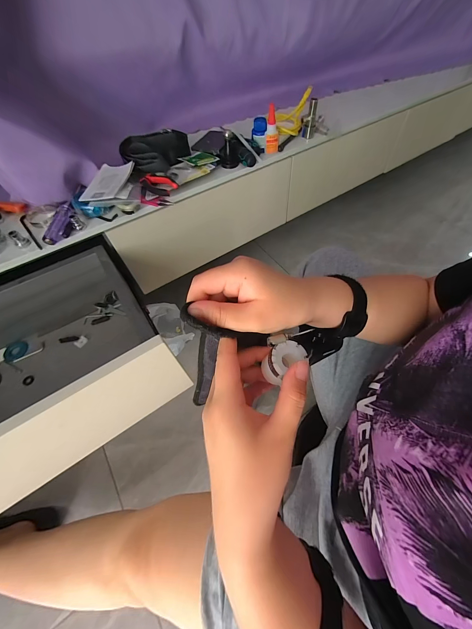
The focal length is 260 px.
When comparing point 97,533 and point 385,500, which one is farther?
point 97,533

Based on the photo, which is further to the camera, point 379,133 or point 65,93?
point 379,133

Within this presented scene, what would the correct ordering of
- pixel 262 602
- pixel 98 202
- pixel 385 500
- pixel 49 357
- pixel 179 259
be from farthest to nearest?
pixel 179 259 > pixel 49 357 > pixel 98 202 > pixel 385 500 > pixel 262 602

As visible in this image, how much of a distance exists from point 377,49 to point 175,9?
80.9 centimetres

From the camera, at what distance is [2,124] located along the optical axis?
1.358 feet

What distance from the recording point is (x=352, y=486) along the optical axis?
0.927ft

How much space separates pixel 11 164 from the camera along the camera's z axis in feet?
1.505

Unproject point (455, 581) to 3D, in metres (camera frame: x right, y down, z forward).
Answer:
(0.108, 0.128, 0.126)

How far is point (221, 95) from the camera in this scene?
2.330 ft

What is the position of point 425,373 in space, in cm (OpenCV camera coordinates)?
(15.4, 4.6, 19.7)

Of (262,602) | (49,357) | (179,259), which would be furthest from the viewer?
(179,259)

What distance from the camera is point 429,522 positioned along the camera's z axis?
5.68 inches

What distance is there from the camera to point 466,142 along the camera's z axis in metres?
1.299

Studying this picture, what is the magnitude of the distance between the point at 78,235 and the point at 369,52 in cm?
116.2

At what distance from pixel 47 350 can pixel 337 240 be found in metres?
1.091

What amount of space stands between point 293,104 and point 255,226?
20.32 inches

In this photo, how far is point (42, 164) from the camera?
48.0 cm

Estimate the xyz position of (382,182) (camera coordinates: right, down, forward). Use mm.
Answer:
(717, -647, 1124)

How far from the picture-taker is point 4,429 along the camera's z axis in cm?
35.2

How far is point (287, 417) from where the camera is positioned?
0.181 m

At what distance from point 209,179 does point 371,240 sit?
822mm

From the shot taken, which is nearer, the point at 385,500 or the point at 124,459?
the point at 385,500

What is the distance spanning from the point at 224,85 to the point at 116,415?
0.888 meters
